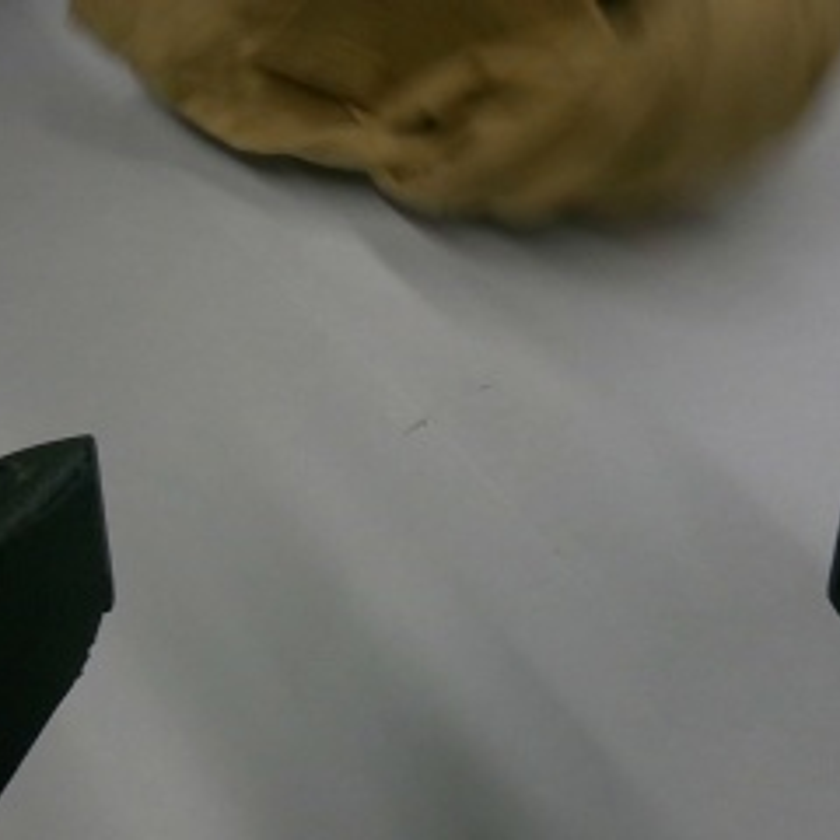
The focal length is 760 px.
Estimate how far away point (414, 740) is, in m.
0.148
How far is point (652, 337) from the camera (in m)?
0.194
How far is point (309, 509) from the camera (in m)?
0.175
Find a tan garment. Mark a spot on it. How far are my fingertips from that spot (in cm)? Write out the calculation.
Where the fingertips would meet: pixel (464, 463), depth ~ 11.2 cm
Tan garment: pixel (516, 110), depth ~ 18.7 cm
Forward = object depth - fingertip depth = 18.7 - 11.2 = 7.5 cm
Right of the fingertips ~ 1.9 cm
Down from the fingertips ~ -8.3 cm
Distance = sqrt(forward**2 + right**2 + down**2) = sqrt(7.5**2 + 1.9**2 + (-8.3)**2) = 11.3 cm
